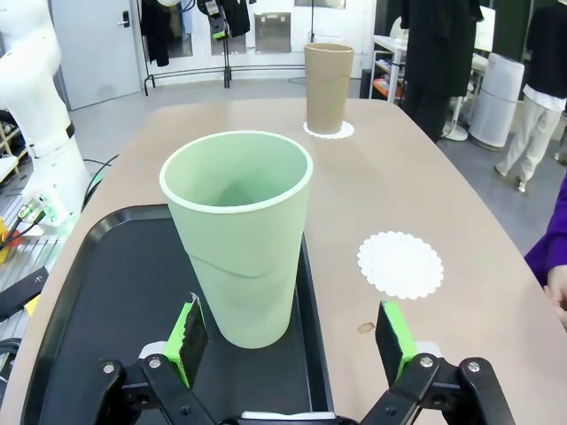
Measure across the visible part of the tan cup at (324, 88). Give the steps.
Actual size ≈ 7.2 cm
Edges: (306, 88), (348, 88)
Size in pixels = 348 − 306 = 42 px
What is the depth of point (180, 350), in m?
0.102
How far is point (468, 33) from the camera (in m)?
1.414
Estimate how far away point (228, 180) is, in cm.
22.3
